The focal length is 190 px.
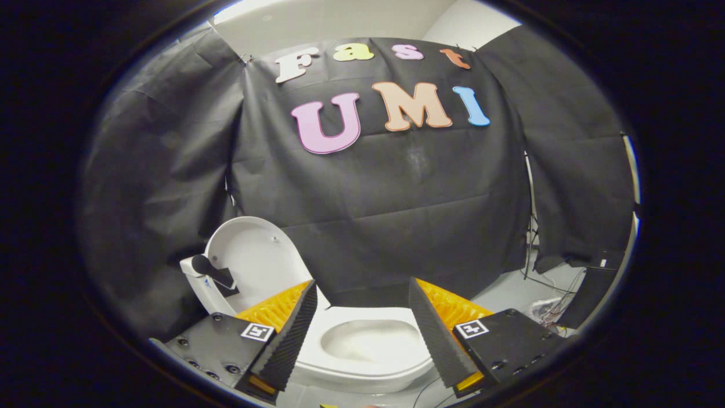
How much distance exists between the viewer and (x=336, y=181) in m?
0.755

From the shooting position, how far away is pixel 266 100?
0.765 meters

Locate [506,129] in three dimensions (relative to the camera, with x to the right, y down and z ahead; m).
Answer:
(0.778, -0.475, 0.737)

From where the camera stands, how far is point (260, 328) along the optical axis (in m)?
0.062

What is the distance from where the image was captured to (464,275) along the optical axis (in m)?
0.752

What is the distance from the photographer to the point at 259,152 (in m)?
0.768

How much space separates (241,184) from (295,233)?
369mm

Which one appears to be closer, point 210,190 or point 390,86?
point 210,190

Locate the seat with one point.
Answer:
(370, 345)

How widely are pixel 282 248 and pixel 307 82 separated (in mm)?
883

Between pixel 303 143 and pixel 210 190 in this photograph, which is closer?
pixel 210 190

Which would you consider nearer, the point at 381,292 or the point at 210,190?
the point at 210,190

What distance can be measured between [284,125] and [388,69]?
0.613 m

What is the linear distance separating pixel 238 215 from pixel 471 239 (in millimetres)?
1052

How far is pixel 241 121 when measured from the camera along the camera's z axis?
29.40 inches

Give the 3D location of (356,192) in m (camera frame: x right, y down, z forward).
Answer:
(-0.025, -0.053, 0.751)

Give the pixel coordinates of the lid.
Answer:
[255,257]

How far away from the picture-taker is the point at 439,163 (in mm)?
736

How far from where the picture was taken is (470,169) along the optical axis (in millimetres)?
733
